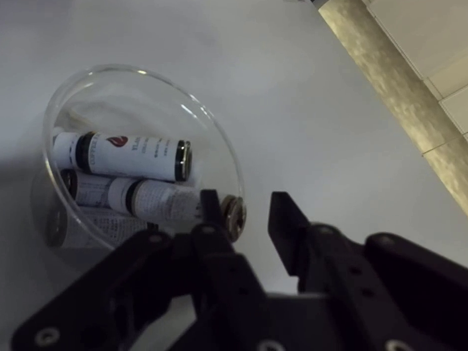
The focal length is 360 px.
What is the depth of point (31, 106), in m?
0.247
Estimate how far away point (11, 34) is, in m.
0.264
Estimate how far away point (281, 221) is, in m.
0.155
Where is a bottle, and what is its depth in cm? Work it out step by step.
Position in the image: (132, 156)
Opposite edges: (120, 175), (124, 136)
Size in pixels = √((124 − 120)² + (175 − 136)²) = 39 px
True size ≈ 2.2 cm
Distance = focal length × true size ÷ size in pixels = 360 × 2.2 ÷ 39 = 20.3 cm
